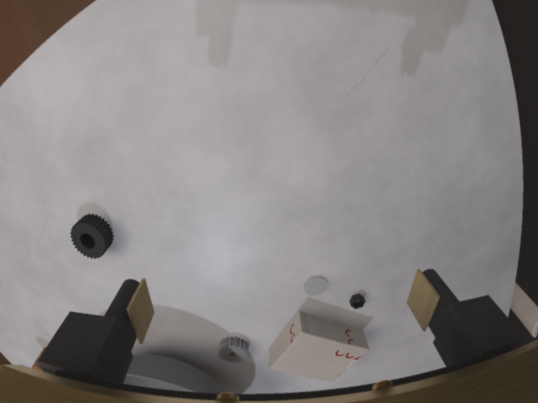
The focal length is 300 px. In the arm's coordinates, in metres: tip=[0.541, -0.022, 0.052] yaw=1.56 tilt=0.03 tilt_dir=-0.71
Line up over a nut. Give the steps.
Nut: at (359, 303)
Spot straight below the gripper: (273, 187)
Gap right in the image ≈ 0.081 m
Gap up in the image ≈ -0.116 m
Image right, in the arm's axes = (cos(yaw), sin(yaw)) = (cos(1.56), sin(1.56)) = (0.011, 1.000)
Image up, in the arm's axes = (-sin(yaw), cos(yaw)) = (-1.000, 0.011)
Move = gap right * image right + gap up * image up = 0.081 * (0.011, 1.000) + (-0.116) * (-1.000, 0.011) = (0.117, 0.080) m
Goal = tip + move = (0.541, -0.022) + (0.117, 0.080) = (0.658, 0.058) m
Distance to move = sqrt(0.117^2 + 0.080^2) = 0.142 m
Lined up before moving (within 0.02 m)? 0.142 >= 0.02, so no
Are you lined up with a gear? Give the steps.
Gear: at (96, 231)
Spot straight below the gripper: (273, 187)
Gap right in the image ≈ -0.142 m
Gap up in the image ≈ -0.029 m
Image right, in the arm's axes = (cos(yaw), sin(yaw)) = (cos(1.56), sin(1.56)) = (0.011, 1.000)
Image up, in the arm's axes = (-sin(yaw), cos(yaw)) = (-1.000, 0.011)
Move = gap right * image right + gap up * image up = -0.142 * (0.011, 1.000) + (-0.029) * (-1.000, 0.011) = (0.027, -0.142) m
Goal = tip + move = (0.541, -0.022) + (0.027, -0.142) = (0.568, -0.164) m
Distance to move = sqrt(0.027^2 + (-0.142)^2) = 0.145 m
Lined up (within 0.02 m)? 0.145 >= 0.02, so no
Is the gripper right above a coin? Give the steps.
Coin: at (315, 286)
Spot straight below the gripper: (273, 187)
Gap right in the image ≈ 0.037 m
Gap up in the image ≈ -0.092 m
Image right, in the arm's axes = (cos(yaw), sin(yaw)) = (cos(1.56), sin(1.56)) = (0.011, 1.000)
Image up, in the arm's axes = (-sin(yaw), cos(yaw)) = (-1.000, 0.011)
Move = gap right * image right + gap up * image up = 0.037 * (0.011, 1.000) + (-0.092) * (-1.000, 0.011) = (0.092, 0.036) m
Goal = tip + move = (0.541, -0.022) + (0.092, 0.036) = (0.633, 0.014) m
Distance to move = sqrt(0.092^2 + 0.036^2) = 0.099 m
Lined up (within 0.02 m)? 0.099 >= 0.02, so no
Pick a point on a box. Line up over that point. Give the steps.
Box: at (316, 347)
Spot straight below the gripper: (273, 187)
Gap right in the image ≈ 0.041 m
Gap up in the image ≈ -0.147 m
Image right, in the arm's axes = (cos(yaw), sin(yaw)) = (cos(1.56), sin(1.56)) = (0.011, 1.000)
Image up, in the arm's axes = (-sin(yaw), cos(yaw)) = (-1.000, 0.011)
Move = gap right * image right + gap up * image up = 0.041 * (0.011, 1.000) + (-0.147) * (-1.000, 0.011) = (0.147, 0.039) m
Goal = tip + move = (0.541, -0.022) + (0.147, 0.039) = (0.688, 0.017) m
Distance to move = sqrt(0.147^2 + 0.039^2) = 0.152 m
Lined up before moving (within 0.02 m)? 0.152 >= 0.02, so no
